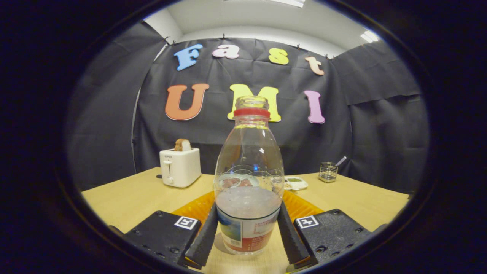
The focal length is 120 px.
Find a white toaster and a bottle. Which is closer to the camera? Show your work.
White toaster: pixel (180, 162), depth ~ 40.1 cm
Bottle: pixel (249, 171), depth ~ 8.5 cm
Compare the depths: 8.5 < 40.1
Closer: bottle
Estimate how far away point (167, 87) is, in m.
0.70
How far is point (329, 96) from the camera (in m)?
0.85
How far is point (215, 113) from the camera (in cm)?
73.2
